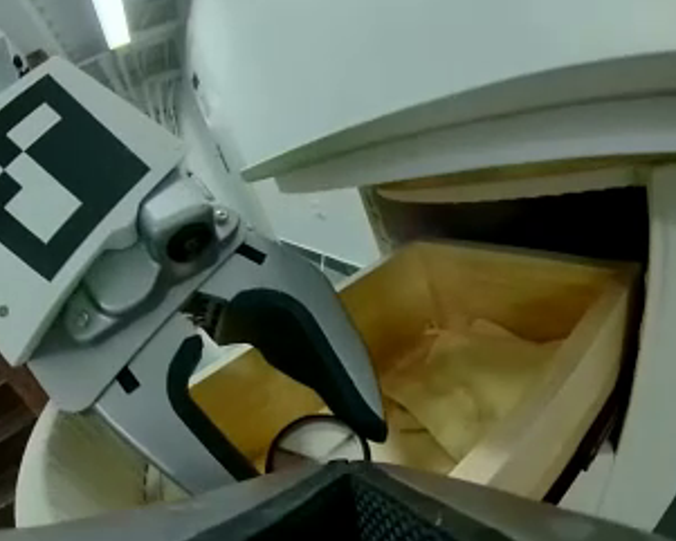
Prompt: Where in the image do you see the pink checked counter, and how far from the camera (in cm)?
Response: I can't see the pink checked counter here.

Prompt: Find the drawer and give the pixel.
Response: column 526, row 344

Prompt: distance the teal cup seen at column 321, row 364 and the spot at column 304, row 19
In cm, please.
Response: No teal cup in view, so I can't say.

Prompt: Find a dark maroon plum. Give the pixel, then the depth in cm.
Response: I don't see a dark maroon plum.

